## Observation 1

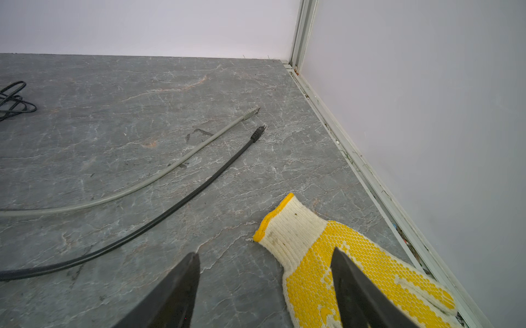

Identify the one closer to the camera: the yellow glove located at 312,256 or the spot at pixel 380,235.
the yellow glove located at 312,256
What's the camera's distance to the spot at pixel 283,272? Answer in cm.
19.2 centimeters
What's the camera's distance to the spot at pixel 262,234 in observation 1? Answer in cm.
20.4 centimeters
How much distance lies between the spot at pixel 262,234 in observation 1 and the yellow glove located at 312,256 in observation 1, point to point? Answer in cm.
5.8 centimeters
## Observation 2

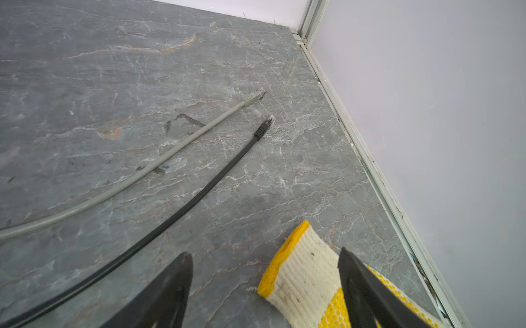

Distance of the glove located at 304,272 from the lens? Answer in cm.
16.4 centimeters
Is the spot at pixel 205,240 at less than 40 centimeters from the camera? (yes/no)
yes
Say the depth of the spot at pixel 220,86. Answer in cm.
27.7 centimeters
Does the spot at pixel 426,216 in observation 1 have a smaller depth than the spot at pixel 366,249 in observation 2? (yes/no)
no
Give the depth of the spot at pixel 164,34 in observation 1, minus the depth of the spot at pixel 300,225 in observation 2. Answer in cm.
27.6 centimeters
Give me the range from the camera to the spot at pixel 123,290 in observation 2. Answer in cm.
13.6 centimeters
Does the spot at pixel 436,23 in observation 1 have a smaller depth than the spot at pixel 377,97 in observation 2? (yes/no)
yes
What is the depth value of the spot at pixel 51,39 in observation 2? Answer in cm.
23.9 centimeters
